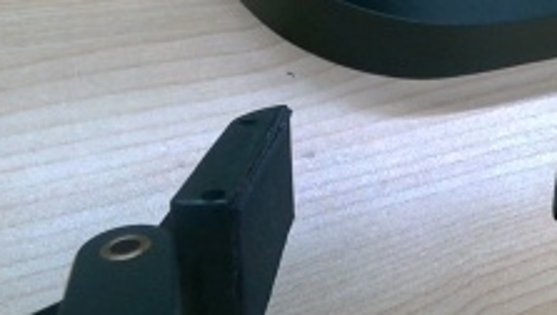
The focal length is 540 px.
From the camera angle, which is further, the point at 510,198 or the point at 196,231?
the point at 510,198

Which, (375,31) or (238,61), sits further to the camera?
(238,61)

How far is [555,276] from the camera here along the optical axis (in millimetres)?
153

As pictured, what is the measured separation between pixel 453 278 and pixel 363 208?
33 mm

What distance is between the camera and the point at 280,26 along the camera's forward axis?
7.31 inches

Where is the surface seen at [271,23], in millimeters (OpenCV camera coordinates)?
(-2, -46, 189)

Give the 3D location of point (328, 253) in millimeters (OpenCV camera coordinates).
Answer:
(15, 27, 156)

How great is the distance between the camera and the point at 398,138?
17.3 centimetres

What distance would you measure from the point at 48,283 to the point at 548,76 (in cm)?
17.2

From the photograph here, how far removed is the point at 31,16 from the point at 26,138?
46mm

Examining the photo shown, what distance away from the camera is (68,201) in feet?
0.536

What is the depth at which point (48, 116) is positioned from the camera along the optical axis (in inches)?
6.91

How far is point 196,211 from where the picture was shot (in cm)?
7.3

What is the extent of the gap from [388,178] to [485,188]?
3.2cm

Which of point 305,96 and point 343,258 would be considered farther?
point 305,96

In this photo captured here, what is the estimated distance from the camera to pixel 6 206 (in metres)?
0.163

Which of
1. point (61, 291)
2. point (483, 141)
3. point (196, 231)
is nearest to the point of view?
point (196, 231)

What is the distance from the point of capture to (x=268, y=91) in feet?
0.593

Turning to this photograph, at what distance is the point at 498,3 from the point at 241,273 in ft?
0.563

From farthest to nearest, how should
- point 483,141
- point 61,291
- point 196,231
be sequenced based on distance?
point 483,141 → point 61,291 → point 196,231

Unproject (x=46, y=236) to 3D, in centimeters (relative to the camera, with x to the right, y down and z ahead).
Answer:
(-6.0, 2.0, 15.9)

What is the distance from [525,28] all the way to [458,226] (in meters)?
0.068

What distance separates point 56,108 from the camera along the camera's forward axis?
0.579 ft
